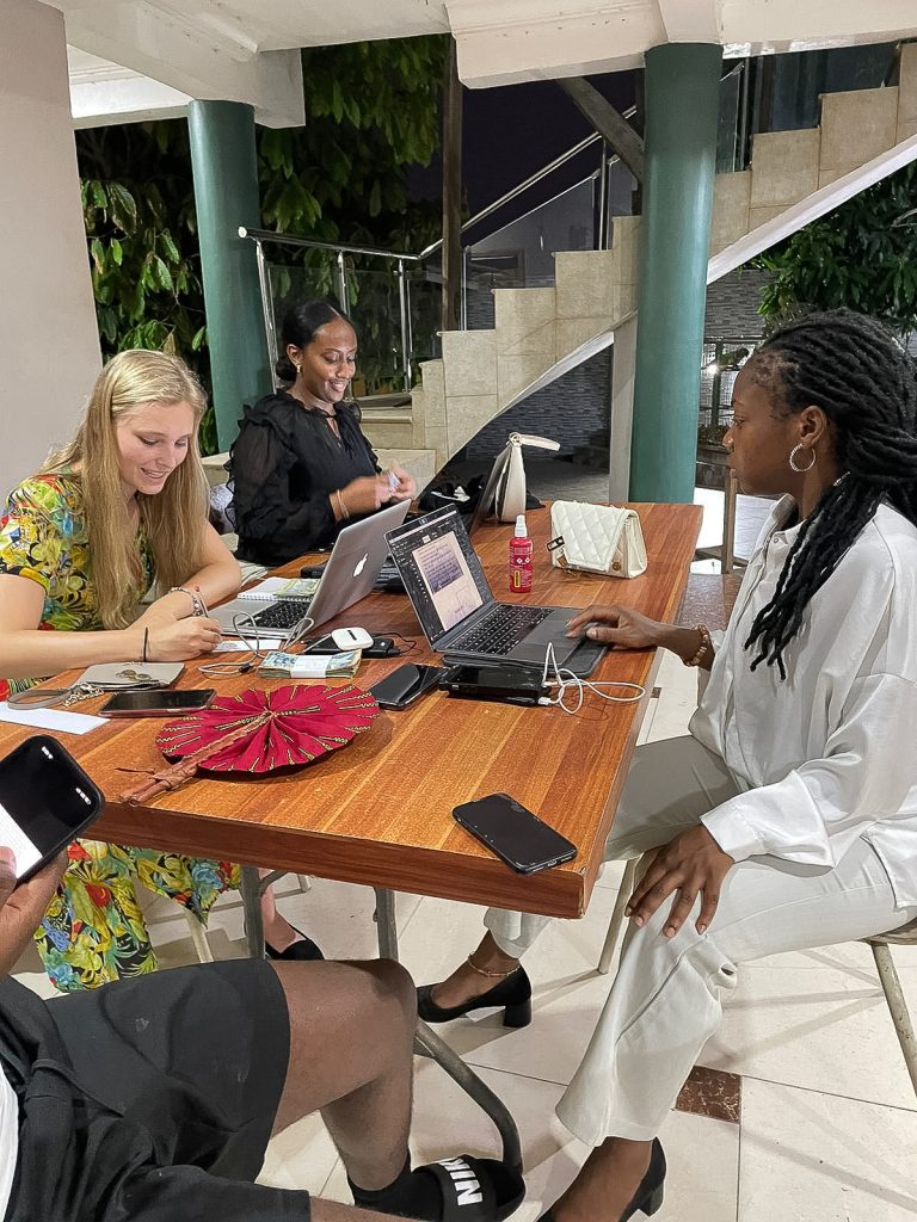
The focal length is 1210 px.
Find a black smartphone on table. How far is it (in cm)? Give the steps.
Location: (514, 833)
Endpoints: (456, 807), (568, 861)
Apparent size = √((568 − 456)² + (861 − 807)²) = 124 px
True size ≈ 14.4 cm
Depth = focal length × true size ÷ apparent size = 1210 × 14.4 ÷ 124 = 140.5 cm
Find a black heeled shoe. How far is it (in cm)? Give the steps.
Location: (494, 997)
Endpoints: (417, 1008), (530, 997)
Apparent size = √((530 − 417)² + (1008 − 997)²) = 114 px
True size ≈ 19.3 cm
Depth = focal length × true size ÷ apparent size = 1210 × 19.3 ÷ 114 = 204.9 cm
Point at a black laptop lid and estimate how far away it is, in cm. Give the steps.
Location: (439, 571)
Endpoints: (424, 516), (455, 627)
Apparent size = √((455 − 424)² + (627 − 516)²) = 115 px
True size ≈ 18.4 cm
Depth = focal length × true size ÷ apparent size = 1210 × 18.4 ÷ 115 = 193.6 cm
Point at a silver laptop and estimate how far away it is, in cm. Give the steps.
Location: (469, 599)
Endpoints: (389, 530), (560, 665)
Apparent size = √((560 − 389)² + (665 − 530)²) = 218 px
True size ≈ 34.7 cm
Depth = focal length × true size ÷ apparent size = 1210 × 34.7 ÷ 218 = 192.6 cm
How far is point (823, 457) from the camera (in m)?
1.660
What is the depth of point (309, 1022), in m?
1.403
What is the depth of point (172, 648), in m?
1.847
